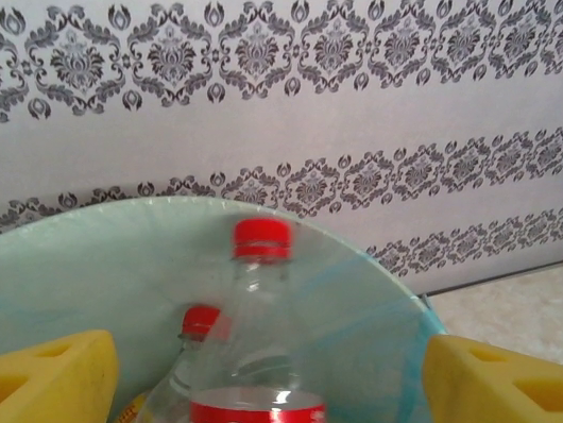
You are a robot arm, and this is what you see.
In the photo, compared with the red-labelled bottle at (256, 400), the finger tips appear higher.
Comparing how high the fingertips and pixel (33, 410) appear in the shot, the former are higher.
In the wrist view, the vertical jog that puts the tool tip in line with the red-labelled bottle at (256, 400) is 8.7 cm down.
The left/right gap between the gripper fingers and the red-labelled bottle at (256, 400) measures 0.6 cm to the left.
